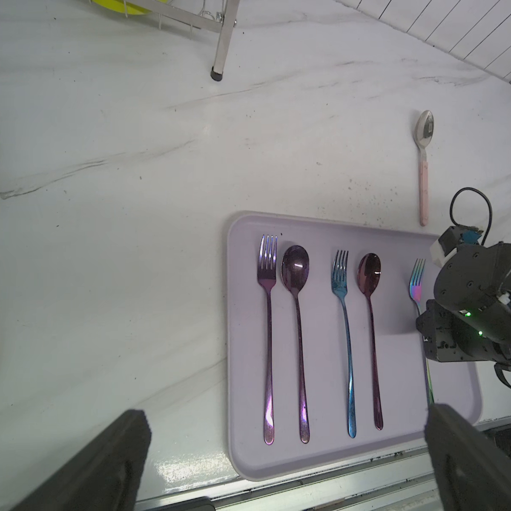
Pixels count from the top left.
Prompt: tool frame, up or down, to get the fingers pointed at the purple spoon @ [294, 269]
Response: Shift down.

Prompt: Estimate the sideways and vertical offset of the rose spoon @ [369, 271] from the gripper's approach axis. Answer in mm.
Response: To center the rose spoon @ [369, 271] on the tool axis, the gripper moves 136 millimetres to the right and 107 millimetres down.

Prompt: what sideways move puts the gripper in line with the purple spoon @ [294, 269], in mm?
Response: 31 millimetres to the right, approximately.

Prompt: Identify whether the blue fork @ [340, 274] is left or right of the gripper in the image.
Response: Looks like right.

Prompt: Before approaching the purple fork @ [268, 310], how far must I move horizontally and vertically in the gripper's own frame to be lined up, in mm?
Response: It's 1 millimetre to the left and 119 millimetres down.

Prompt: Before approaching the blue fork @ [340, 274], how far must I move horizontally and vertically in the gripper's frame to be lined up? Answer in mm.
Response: The in-plane displacement from the gripper axis to the blue fork @ [340, 274] amounts to 97 millimetres to the right and 109 millimetres down.

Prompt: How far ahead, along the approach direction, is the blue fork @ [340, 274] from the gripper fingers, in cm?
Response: Around 27.4 centimetres to go.

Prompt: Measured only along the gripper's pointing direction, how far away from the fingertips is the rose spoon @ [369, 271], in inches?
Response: That'd be 10.8 inches.

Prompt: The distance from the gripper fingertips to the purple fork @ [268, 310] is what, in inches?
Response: 9.6 inches from the fingertips.

